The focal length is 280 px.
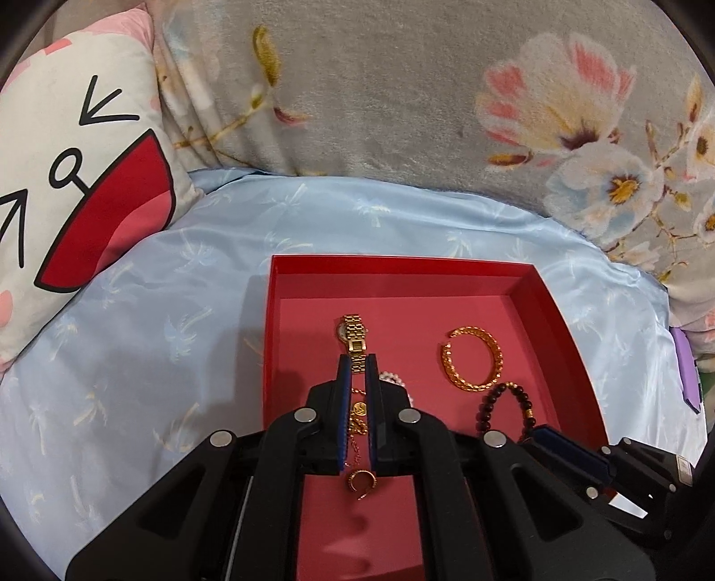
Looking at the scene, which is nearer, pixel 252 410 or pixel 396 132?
pixel 252 410

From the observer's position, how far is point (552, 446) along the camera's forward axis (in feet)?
0.325

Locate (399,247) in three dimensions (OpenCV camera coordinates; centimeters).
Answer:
(4.0, -4.2, 26.2)

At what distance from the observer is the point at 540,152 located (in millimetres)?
241

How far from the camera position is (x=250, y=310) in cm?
20.6

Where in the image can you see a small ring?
[362, 481]

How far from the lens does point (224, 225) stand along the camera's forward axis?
0.746 ft

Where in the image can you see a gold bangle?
[473, 362]

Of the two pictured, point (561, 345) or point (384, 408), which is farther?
point (561, 345)

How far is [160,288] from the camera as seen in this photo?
195 mm

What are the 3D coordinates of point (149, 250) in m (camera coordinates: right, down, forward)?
(-0.199, -0.038, 0.205)

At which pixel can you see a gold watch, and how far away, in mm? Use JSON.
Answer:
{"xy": [354, 336], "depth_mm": 198}

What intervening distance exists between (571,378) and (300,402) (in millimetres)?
224

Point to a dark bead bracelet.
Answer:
(505,409)

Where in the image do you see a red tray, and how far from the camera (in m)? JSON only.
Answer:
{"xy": [530, 307], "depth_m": 0.234}

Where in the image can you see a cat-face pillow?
(67, 188)

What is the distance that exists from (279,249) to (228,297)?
61 mm

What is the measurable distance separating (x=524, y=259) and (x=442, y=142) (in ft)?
0.531

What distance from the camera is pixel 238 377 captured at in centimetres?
17.3

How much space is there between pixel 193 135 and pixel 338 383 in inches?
14.44

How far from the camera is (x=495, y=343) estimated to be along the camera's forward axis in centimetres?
21.7

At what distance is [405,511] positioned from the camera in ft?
0.434

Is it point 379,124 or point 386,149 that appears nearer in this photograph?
point 379,124
